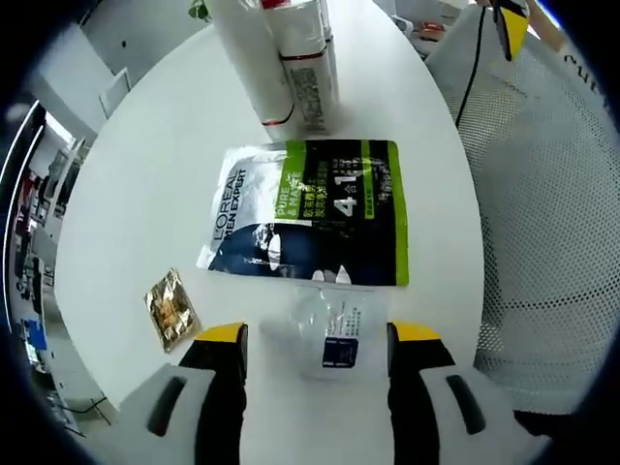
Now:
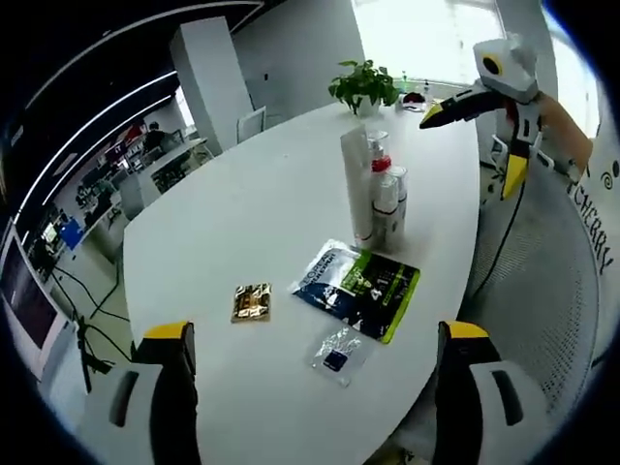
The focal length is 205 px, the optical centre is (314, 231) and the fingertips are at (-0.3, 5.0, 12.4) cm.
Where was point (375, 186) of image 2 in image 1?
[275, 24]
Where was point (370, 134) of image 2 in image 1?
out of view
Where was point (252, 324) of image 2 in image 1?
[187, 347]
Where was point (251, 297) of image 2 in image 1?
[164, 303]
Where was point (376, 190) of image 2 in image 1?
[278, 30]
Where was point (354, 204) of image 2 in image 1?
[245, 70]
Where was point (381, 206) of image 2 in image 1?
[296, 50]
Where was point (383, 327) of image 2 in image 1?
[387, 260]
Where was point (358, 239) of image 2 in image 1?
[273, 127]
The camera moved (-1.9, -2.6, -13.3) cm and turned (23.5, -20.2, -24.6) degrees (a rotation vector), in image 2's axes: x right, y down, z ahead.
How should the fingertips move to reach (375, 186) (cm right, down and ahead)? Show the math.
Same point in image 1: (275, 24)
Lens distortion: too large to triangulate
Depth by eye ~ 23.9 cm
Right of the camera ~ 7.4 cm
Down from the camera ~ -5.5 cm
Offset = (right, down, depth) - fingertips = (7.4, -5.5, 23.9) - (-0.3, 5.0, 12.4) = (7.7, -10.5, 11.5) cm
Between the fingers? no
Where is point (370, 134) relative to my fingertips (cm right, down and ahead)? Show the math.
Same point in image 1: out of view, so can't triangulate
Depth by eye ~ 24.5 cm
Right of the camera ~ 7.5 cm
Down from the camera ~ -13.0 cm
Offset = (right, down, depth) - fingertips = (7.5, -13.0, 24.5) - (-0.3, 5.0, 12.4) = (7.8, -18.0, 12.1) cm
Between the fingers? no
